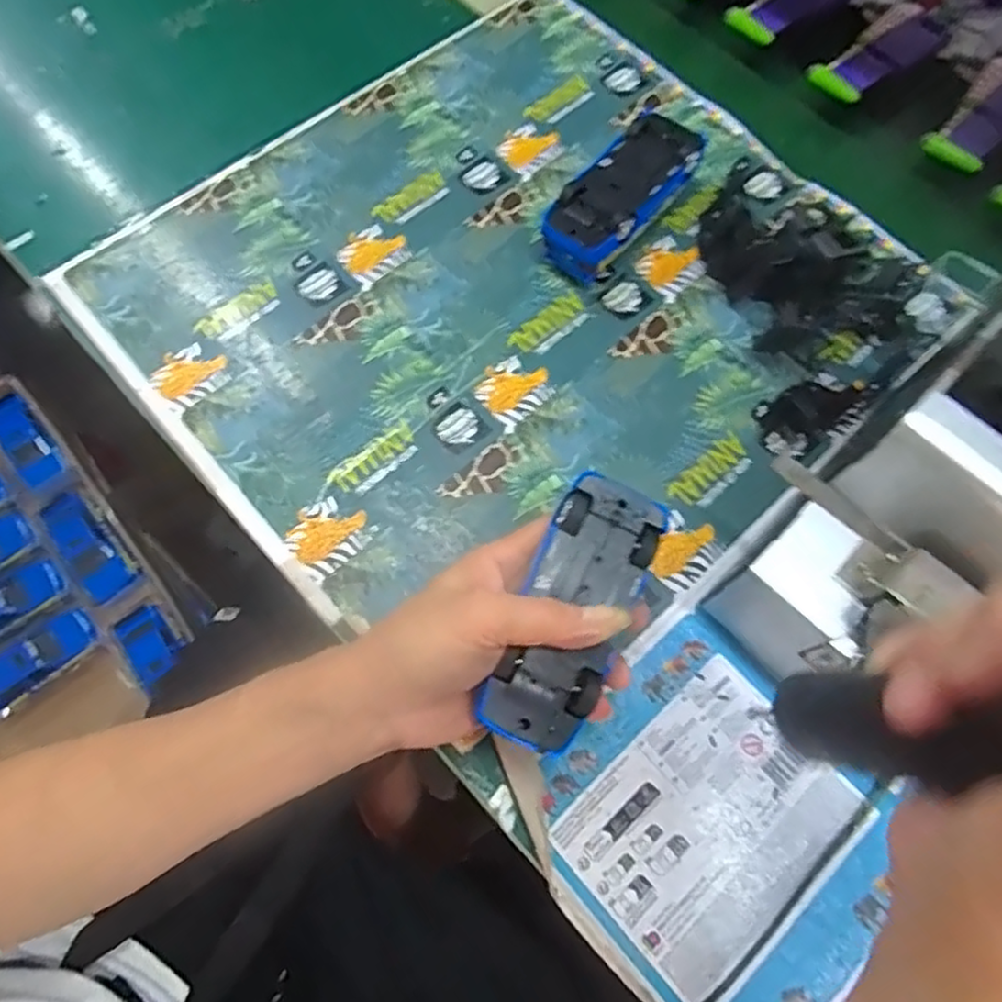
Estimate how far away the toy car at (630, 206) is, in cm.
45.6
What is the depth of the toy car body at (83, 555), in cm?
71.2
